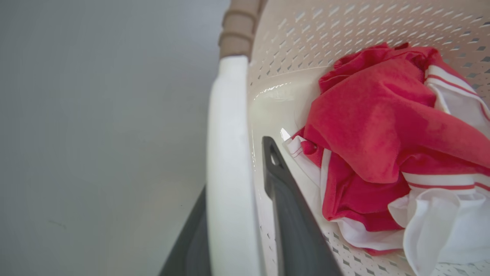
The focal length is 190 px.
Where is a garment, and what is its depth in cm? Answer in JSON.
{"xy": [393, 134], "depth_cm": 13.7}
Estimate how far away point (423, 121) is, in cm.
12.5
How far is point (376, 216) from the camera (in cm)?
15.7
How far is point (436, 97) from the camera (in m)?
0.139
